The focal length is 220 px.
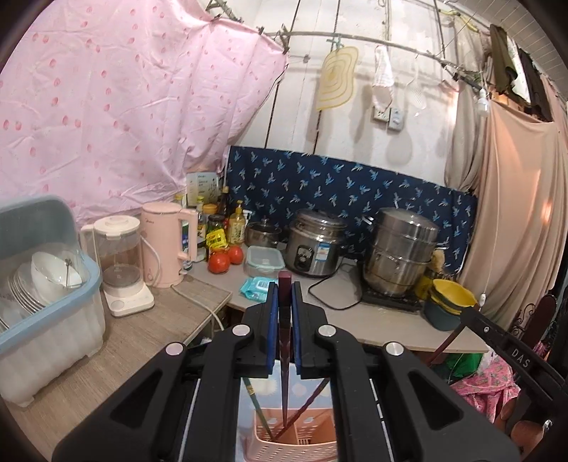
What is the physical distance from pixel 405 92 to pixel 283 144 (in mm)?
747

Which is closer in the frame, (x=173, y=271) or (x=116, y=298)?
(x=116, y=298)

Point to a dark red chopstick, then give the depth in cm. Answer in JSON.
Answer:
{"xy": [284, 359], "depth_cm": 10.8}

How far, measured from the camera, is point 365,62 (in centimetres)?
95.3

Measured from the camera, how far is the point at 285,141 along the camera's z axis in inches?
46.84

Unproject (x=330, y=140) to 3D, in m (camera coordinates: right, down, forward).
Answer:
(0.259, -0.507, 1.132)

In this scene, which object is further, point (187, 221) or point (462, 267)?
point (462, 267)

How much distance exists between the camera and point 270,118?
117.5 cm

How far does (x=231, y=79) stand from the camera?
0.84 metres

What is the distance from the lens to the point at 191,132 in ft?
2.77

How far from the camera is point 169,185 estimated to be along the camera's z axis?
80.1 cm

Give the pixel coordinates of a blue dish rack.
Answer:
[92, 275]

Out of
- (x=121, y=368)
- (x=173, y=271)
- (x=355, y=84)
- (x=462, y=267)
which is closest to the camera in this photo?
(x=121, y=368)

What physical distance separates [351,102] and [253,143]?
0.63m

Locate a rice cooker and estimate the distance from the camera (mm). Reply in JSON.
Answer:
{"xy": [314, 242], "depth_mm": 869}

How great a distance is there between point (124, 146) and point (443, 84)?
5.488 feet

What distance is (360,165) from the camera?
1017 millimetres

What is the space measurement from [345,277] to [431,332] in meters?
0.49

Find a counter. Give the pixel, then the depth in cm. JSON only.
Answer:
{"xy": [373, 320], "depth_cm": 68.9}

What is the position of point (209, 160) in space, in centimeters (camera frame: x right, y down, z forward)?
(-38.6, -36.4, 104.0)

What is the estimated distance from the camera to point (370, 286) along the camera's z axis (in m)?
0.82

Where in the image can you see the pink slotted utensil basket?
(294, 442)
